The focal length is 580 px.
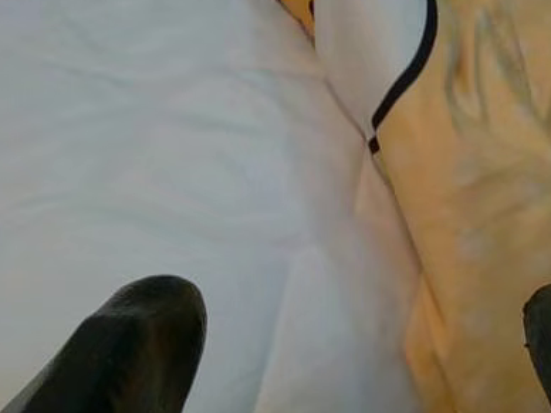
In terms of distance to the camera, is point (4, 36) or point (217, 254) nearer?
point (217, 254)

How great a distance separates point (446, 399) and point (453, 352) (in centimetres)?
2.8

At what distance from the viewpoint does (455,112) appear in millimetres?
216

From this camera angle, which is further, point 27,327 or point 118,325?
point 27,327

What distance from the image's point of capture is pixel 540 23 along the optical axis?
0.282 m

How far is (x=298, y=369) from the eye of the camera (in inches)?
8.86

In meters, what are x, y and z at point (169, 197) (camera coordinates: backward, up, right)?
(-0.261, 0.003, -0.047)

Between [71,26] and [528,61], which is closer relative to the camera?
[528,61]

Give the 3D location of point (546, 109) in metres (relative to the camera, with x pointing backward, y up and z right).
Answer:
(-0.259, 0.045, 0.125)

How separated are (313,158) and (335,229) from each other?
0.040 meters

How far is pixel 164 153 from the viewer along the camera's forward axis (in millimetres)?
278

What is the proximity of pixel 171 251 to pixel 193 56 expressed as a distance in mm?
128

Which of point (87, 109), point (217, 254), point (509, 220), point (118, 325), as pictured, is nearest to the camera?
point (118, 325)

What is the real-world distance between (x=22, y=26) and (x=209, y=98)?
0.436 feet

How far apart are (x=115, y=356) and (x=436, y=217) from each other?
16.2cm

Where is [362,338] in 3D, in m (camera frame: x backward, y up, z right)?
(-0.232, -0.055, 0.036)

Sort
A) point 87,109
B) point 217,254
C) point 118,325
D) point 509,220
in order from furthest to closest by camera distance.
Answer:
1. point 87,109
2. point 217,254
3. point 509,220
4. point 118,325

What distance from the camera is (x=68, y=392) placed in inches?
2.57

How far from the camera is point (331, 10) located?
268mm

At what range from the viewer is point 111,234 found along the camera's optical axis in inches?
9.85

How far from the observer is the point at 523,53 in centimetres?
27.3

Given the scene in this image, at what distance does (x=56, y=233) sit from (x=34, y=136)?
0.063 m

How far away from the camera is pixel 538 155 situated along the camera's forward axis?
0.205 metres
